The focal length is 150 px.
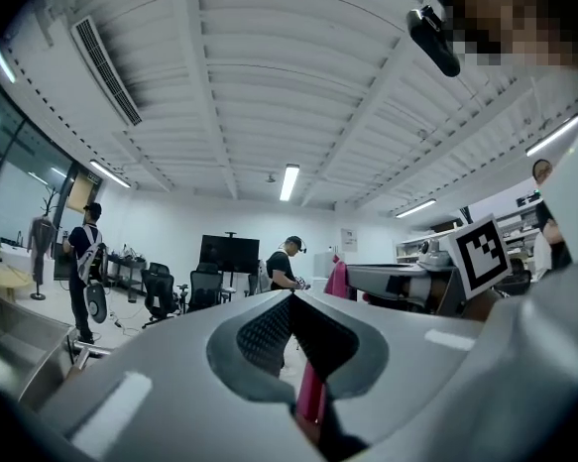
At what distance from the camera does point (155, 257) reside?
261.7 centimetres

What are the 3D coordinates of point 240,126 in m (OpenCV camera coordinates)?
(-0.686, -1.428, 1.715)

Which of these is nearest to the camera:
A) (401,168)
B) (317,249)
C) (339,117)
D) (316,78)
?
(316,78)

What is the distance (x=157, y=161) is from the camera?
2153 millimetres

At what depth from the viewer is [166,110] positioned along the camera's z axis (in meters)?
1.277

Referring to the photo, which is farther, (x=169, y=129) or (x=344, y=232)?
(x=344, y=232)

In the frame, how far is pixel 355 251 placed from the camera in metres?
3.467

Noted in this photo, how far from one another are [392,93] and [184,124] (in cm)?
278.3

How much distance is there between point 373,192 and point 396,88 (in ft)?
7.892

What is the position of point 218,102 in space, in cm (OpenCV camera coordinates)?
(-88.2, -154.1, 133.5)

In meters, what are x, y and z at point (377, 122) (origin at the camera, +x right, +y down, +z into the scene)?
(1.226, -1.464, 1.549)

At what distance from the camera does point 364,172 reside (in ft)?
8.464

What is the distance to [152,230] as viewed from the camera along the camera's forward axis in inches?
106.66

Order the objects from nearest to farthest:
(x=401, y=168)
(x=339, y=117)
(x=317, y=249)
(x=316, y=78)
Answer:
(x=316, y=78), (x=339, y=117), (x=401, y=168), (x=317, y=249)

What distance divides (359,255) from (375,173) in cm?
193.0

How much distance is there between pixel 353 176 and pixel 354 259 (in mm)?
1920

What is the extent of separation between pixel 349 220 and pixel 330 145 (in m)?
2.100

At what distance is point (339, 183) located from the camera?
297.4 centimetres

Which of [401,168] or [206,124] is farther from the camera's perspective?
[401,168]

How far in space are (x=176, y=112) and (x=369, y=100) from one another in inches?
97.74

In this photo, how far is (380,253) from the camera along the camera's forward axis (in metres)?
3.541

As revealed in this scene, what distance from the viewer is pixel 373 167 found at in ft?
7.980
